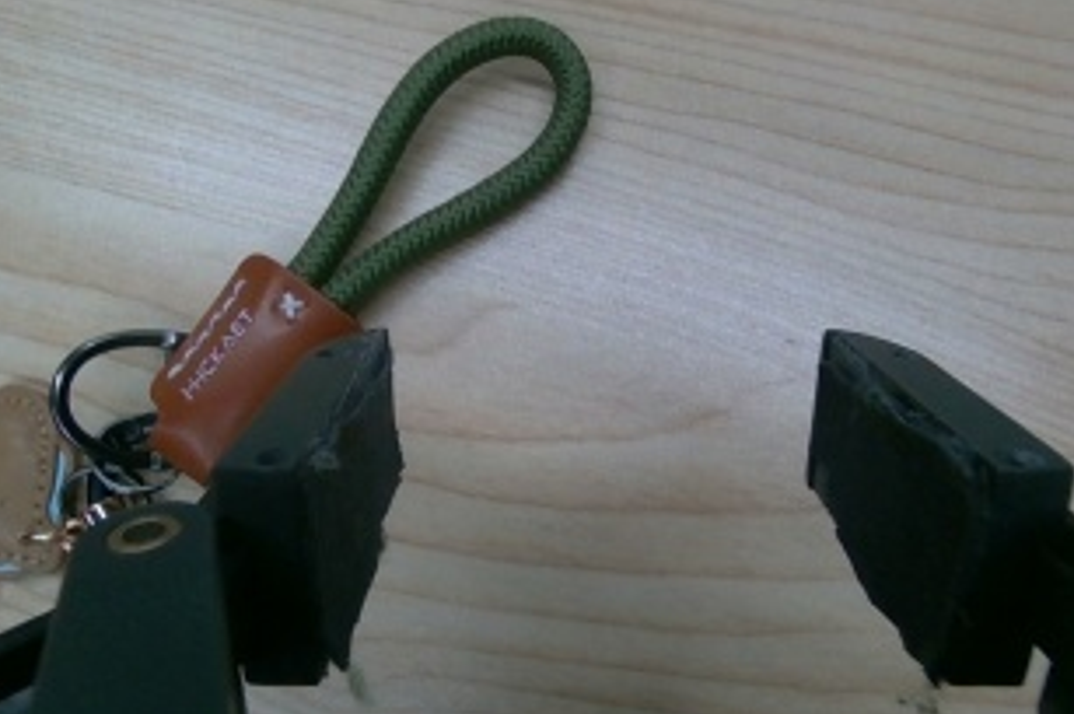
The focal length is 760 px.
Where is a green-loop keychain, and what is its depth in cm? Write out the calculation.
Position in the image: (281, 313)
Edge pixels: (91, 458), (569, 43)
Size in the image = √((569 − 91)² + (458 − 43)²) = 633 px
True size ≈ 11.3 cm
Distance = focal length × true size ÷ size in the image = 760 × 11.3 ÷ 633 = 13.6 cm
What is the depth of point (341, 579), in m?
0.07
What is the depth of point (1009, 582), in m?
0.07
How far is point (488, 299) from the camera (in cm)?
14.3
